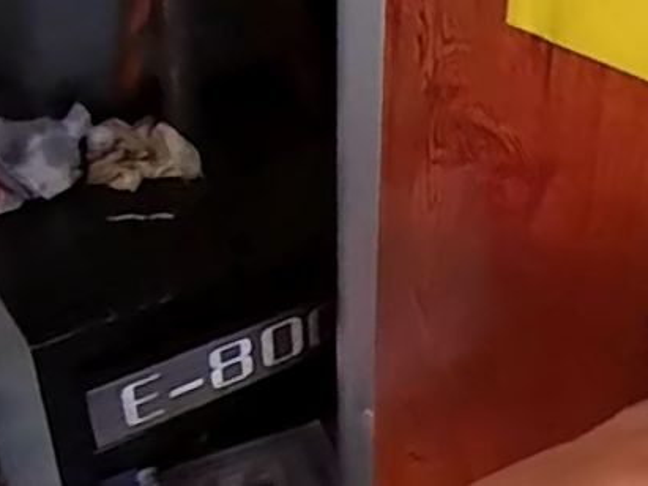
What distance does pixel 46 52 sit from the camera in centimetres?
101.0

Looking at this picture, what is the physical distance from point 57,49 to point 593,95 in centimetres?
83.3

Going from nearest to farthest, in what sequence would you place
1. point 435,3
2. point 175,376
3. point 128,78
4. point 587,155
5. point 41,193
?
1. point 587,155
2. point 435,3
3. point 175,376
4. point 41,193
5. point 128,78

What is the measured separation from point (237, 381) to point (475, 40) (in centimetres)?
51.8

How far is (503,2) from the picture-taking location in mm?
304

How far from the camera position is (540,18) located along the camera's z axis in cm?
29.0

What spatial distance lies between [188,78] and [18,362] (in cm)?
66.9

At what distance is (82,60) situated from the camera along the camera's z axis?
102.2 cm

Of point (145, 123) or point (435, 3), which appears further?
point (145, 123)

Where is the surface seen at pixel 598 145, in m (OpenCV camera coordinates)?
(0.086, -0.030, 0.290)

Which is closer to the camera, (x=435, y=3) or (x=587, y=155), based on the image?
(x=587, y=155)

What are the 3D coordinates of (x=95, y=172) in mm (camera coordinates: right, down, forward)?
(-218, -67, 868)

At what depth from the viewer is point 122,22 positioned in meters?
0.954

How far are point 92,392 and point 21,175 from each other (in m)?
0.230

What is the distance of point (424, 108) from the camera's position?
359mm

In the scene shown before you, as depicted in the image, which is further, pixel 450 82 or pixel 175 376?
pixel 175 376

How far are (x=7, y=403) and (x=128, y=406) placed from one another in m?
0.850

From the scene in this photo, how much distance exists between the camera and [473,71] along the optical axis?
0.328 meters

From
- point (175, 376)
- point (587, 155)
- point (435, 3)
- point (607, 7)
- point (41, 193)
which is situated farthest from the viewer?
point (41, 193)

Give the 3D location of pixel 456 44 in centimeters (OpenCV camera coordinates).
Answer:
(4.7, -7.1, 33.0)

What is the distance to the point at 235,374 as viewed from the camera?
0.783 meters

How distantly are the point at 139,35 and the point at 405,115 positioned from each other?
2.166 feet

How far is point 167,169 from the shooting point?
88.6 cm
